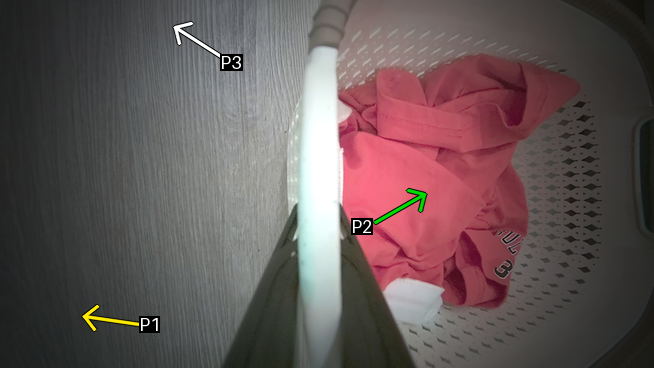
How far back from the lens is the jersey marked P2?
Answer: 18.6 centimetres.
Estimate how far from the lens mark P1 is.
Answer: 20.8 centimetres.
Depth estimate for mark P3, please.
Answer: 22.4 centimetres.
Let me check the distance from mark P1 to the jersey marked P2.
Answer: 30.9 centimetres.
